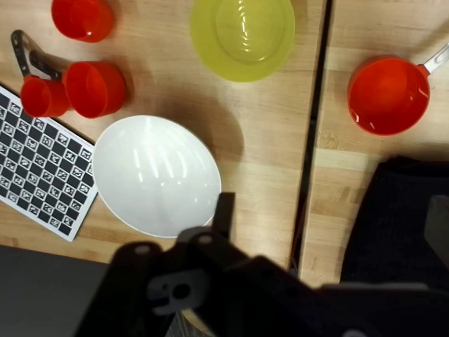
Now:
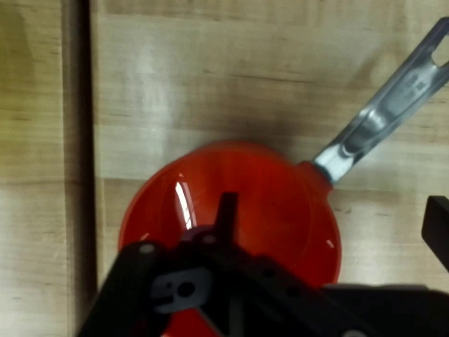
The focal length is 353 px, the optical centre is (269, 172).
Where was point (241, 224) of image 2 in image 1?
[387, 90]
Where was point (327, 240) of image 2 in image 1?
[424, 96]
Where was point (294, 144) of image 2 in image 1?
[415, 57]
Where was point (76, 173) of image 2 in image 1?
[317, 67]
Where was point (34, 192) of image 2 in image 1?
[300, 74]
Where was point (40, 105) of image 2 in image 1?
[308, 38]
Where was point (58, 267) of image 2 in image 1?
[305, 107]
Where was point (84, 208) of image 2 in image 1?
[317, 83]
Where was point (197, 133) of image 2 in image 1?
[371, 51]
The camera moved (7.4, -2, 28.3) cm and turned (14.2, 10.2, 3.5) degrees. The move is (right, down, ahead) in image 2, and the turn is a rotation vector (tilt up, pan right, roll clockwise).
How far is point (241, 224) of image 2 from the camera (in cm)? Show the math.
In image 1: (387, 90)
Lens distortion: small
Corrected for the turn = (387, 90) rotated by (-14.2, -10.2, -3.5) degrees = (316, 176)
Shift in x = 316 - 241 = 75 px
Pixels from centre = 316 - 269 = 47 px
Depth = (focal length × move right - pixels from centre × move ahead) / shift = (353 × 7.4 - 47 × 28.3) / 75 = (2612.2 - 1330.1) / 75 = 1282.1 / 75 = 17.1 cm
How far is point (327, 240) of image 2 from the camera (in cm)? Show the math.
In image 1: (424, 96)
Lens distortion: small
Corrected for the turn = (424, 96) rotated by (-14.2, -10.2, -3.5) degrees = (349, 180)
Shift in y = 180 - 240 = -60 px
Pixels from centre = 180 - 172 = 8 px
Depth = (focal length × move down - pixels from centre × move ahead) / shift = (353 × (-2) - 8 × 28.3) / (-60) = (-706 - 226.4) / (-60) = -932.4 / (-60) = 15.5 cm
